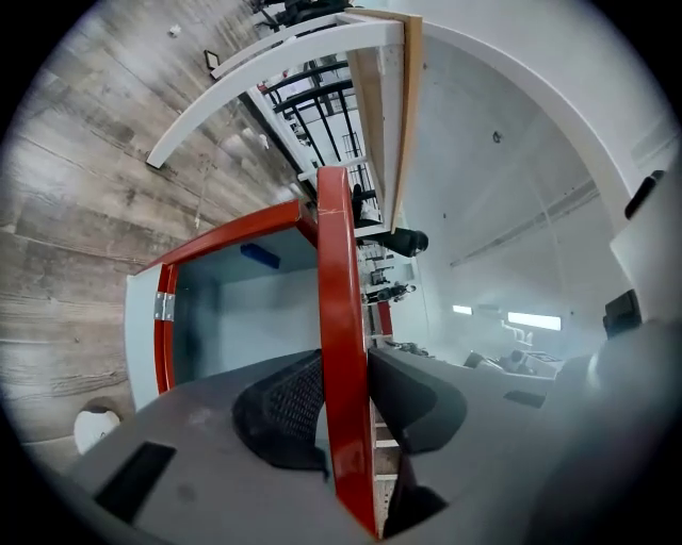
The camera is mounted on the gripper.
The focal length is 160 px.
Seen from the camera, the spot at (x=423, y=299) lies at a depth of 5.56 m.
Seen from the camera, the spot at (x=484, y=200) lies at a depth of 2.82 m.
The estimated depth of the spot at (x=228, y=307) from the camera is 0.33 m.
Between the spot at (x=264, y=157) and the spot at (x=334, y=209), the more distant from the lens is the spot at (x=264, y=157).
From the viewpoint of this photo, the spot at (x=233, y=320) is 0.32 m away.
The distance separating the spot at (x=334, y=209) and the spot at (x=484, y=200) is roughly 4.48 m.
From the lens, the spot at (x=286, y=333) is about 0.28 m away.
